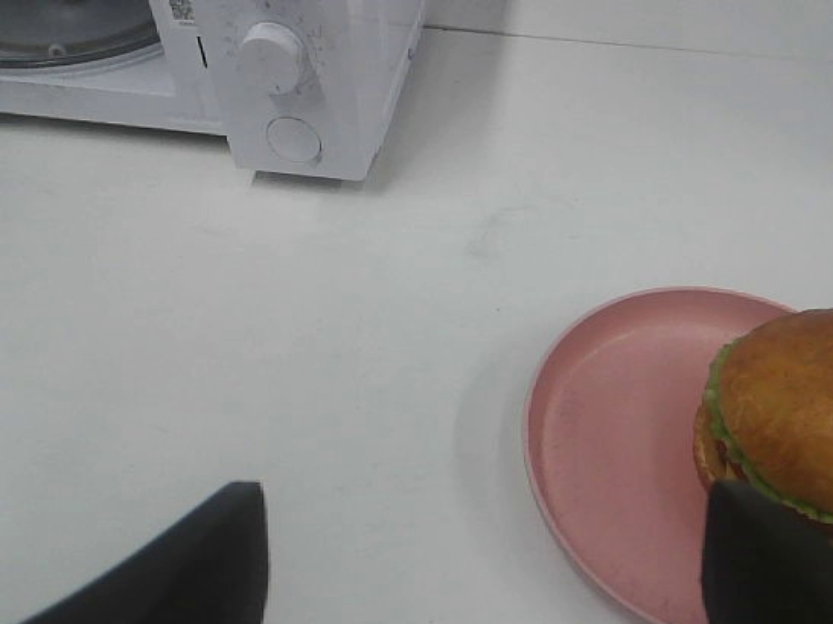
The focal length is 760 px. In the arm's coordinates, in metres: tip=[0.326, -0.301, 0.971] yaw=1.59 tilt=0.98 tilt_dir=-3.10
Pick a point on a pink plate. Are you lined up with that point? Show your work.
Pink plate: at (611, 443)
Where the gripper would land if it went straight down: below the picture
Gap right in the picture ~ 0.065 m
Gap up in the picture ~ 0.140 m
Picture right, in the arm's axes = (cos(yaw), sin(yaw)) = (cos(1.59), sin(1.59)) = (-0.019, 1.000)
Picture up, in the arm's axes = (-sin(yaw), cos(yaw)) = (-1.000, -0.019)
Move = gap right * picture right + gap up * picture up = 0.065 * (-0.019, 1.000) + 0.140 * (-1.000, -0.019) = (-0.141, 0.062) m
Target = tip + move = (0.326, -0.301) + (-0.141, 0.062) = (0.185, -0.239) m
Length of the move = sqrt((-0.141)**2 + 0.062**2) = 0.154 m
Lined up (within 0.02 m)? 0.154 >= 0.02, so no
